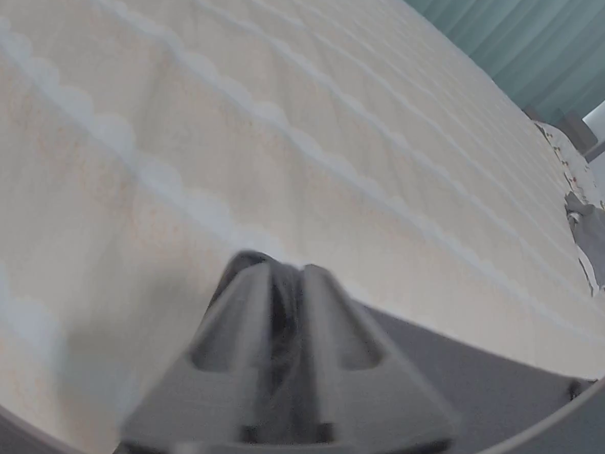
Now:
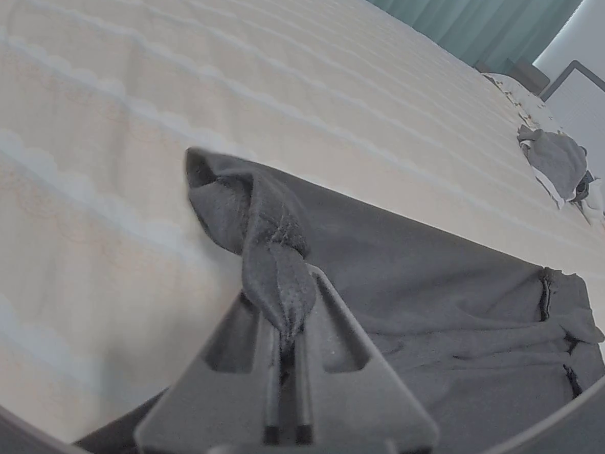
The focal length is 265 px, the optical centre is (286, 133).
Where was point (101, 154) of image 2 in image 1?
[82, 268]
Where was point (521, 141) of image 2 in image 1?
[569, 213]
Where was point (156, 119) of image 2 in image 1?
[179, 201]
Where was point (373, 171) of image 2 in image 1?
[454, 282]
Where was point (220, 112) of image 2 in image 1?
[279, 191]
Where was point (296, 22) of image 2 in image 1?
[370, 43]
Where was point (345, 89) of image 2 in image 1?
[428, 149]
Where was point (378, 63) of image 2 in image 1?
[453, 108]
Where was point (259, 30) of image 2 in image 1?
[332, 50]
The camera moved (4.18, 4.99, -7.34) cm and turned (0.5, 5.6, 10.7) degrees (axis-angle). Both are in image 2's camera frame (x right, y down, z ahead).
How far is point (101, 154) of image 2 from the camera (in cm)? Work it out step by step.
Same point in image 1: (82, 268)
Lens distortion: too large to triangulate
Depth by eye ~ 14.0 cm
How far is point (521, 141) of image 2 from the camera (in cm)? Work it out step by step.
Same point in image 1: (569, 213)
Lens distortion: too large to triangulate
Depth by eye ~ 61.2 cm
